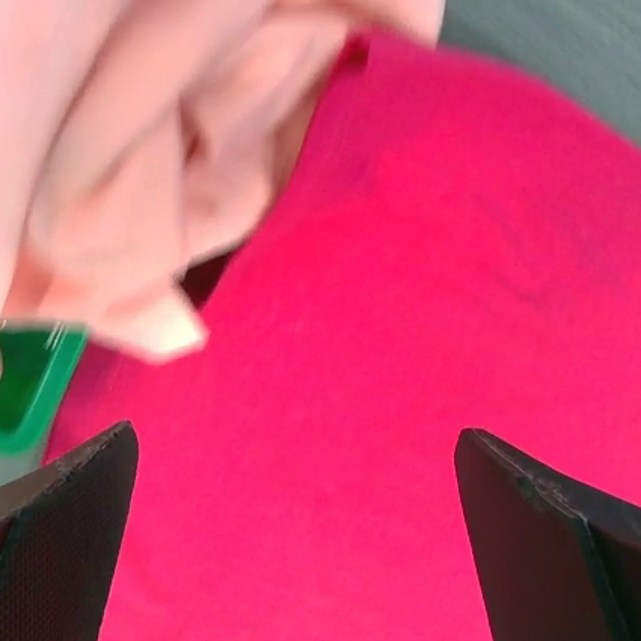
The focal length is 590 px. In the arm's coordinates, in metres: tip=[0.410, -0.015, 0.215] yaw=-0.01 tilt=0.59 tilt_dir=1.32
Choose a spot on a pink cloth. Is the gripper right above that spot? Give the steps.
Pink cloth: pixel (39, 157)
Going straight down, the gripper lands at: (249, 294)
Gap right in the image: about -0.065 m
Gap up in the image: about 0.067 m
Image right, in the arm's axes = (cos(yaw), sin(yaw)) = (cos(-0.01), sin(-0.01)) = (1.000, -0.010)
Image up, in the arm's axes = (-sin(yaw), cos(yaw)) = (0.010, 1.000)
Move = gap right * image right + gap up * image up = -0.065 * (1.000, -0.010) + 0.067 * (0.010, 1.000) = (-0.064, 0.068) m
Goal = tip + move = (0.410, -0.015) + (-0.064, 0.068) = (0.346, 0.053) m
Distance to move = sqrt((-0.064)^2 + 0.068^2) = 0.093 m
Lined up (within 0.02 m)? 0.093 >= 0.02, so no
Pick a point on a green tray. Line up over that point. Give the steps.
Green tray: pixel (9, 423)
Going straight down, the gripper lands at: (249, 294)
Gap right in the image: about -0.120 m
Gap up in the image: about -0.049 m
Image right, in the arm's axes = (cos(yaw), sin(yaw)) = (cos(-0.01), sin(-0.01)) = (1.000, -0.010)
Image up, in the arm's axes = (-sin(yaw), cos(yaw)) = (0.010, 1.000)
Move = gap right * image right + gap up * image up = -0.120 * (1.000, -0.010) + (-0.049) * (0.010, 1.000) = (-0.120, -0.048) m
Goal = tip + move = (0.410, -0.015) + (-0.120, -0.048) = (0.290, -0.063) m
Distance to move = sqrt((-0.120)^2 + (-0.048)^2) = 0.129 m
Lined up already (within 0.02 m)? 0.129 >= 0.02, so no
